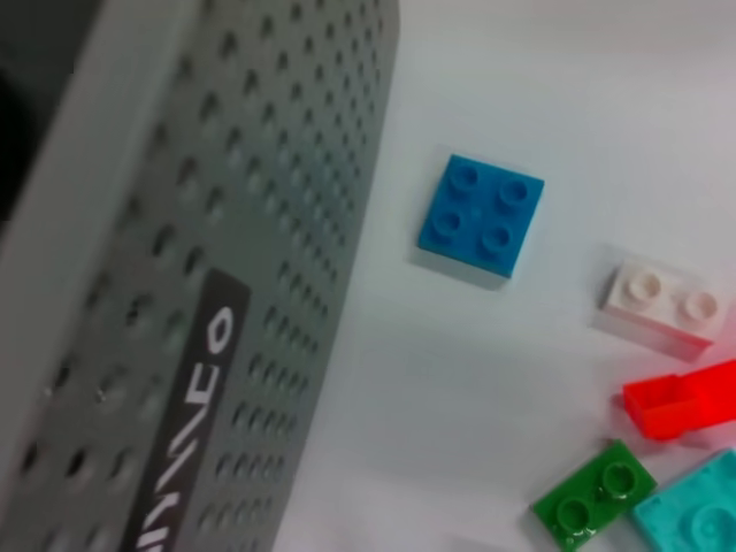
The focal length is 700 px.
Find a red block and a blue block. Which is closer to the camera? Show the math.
Red block: pixel (673, 405), depth ≈ 19.3 cm
Blue block: pixel (484, 204), depth ≈ 21.8 cm
Compare the depths: 19.3 < 21.8
Answer: red block
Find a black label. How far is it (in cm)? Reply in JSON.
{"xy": [165, 493], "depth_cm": 11.5}
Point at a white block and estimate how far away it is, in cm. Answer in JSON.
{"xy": [662, 299], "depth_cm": 20.3}
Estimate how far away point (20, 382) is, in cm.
6.9
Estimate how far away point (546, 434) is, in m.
0.207
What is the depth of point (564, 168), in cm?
22.7
